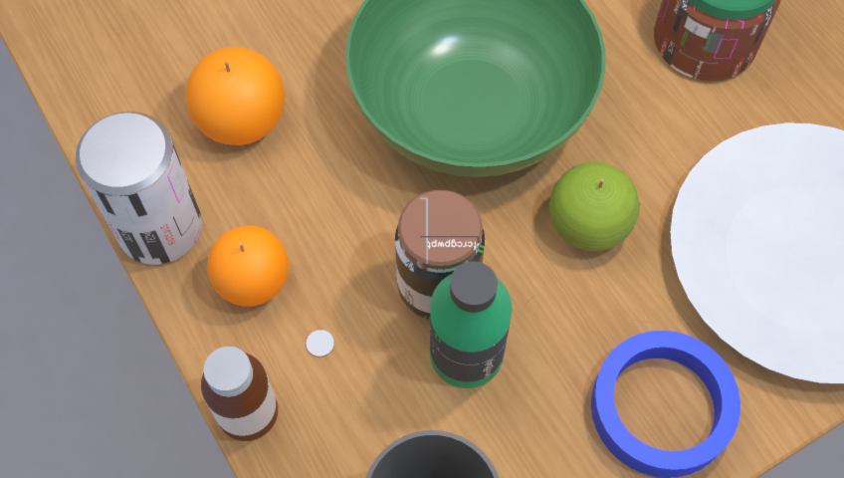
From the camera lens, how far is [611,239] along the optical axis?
824mm

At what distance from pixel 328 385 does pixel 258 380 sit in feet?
0.287

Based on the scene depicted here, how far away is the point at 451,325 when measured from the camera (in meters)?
0.728

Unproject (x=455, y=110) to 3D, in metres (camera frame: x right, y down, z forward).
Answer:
(0.027, -0.105, 0.913)

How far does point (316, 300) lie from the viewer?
2.771 ft

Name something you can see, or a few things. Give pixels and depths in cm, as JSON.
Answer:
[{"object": "bottle", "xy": [469, 326], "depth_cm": 72.3}]

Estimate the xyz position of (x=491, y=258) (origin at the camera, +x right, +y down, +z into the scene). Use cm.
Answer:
(5.3, 1.5, 85.9)

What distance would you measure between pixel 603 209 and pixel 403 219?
0.153m

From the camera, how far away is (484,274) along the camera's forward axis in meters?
0.711

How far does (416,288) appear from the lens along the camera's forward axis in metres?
0.788

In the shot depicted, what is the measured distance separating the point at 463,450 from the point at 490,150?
28.2cm

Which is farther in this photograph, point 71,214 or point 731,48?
point 71,214

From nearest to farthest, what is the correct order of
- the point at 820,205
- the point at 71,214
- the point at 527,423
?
the point at 527,423
the point at 820,205
the point at 71,214

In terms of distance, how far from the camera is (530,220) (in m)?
0.873

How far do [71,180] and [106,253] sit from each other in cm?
16.1

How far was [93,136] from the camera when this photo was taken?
76.5cm

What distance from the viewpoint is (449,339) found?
73.5 centimetres

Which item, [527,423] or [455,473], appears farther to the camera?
[527,423]
